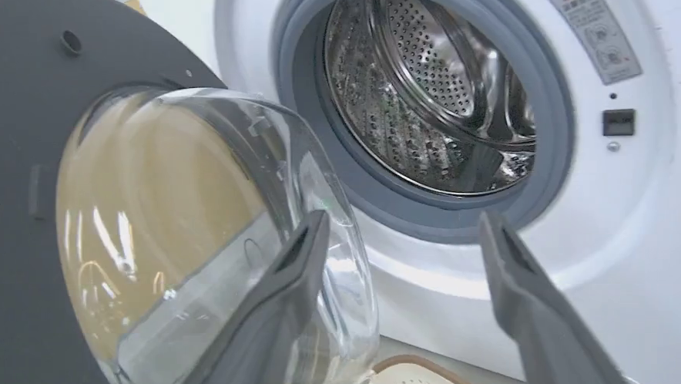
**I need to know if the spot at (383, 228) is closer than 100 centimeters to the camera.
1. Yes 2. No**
1

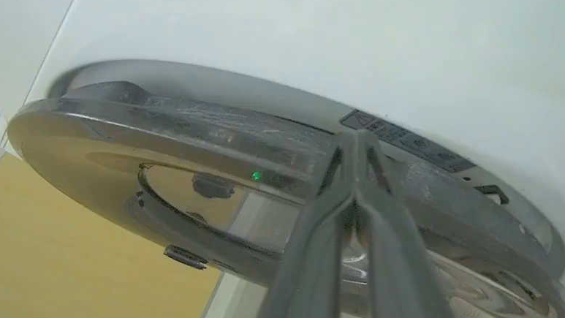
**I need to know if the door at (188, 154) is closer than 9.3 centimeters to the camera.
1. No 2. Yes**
1

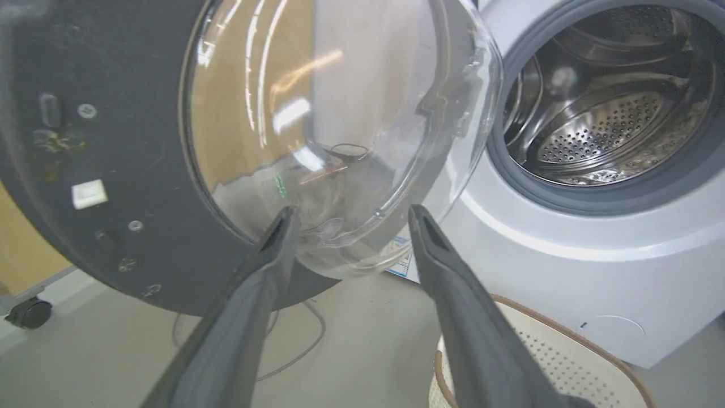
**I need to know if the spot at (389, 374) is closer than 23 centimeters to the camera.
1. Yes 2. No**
2

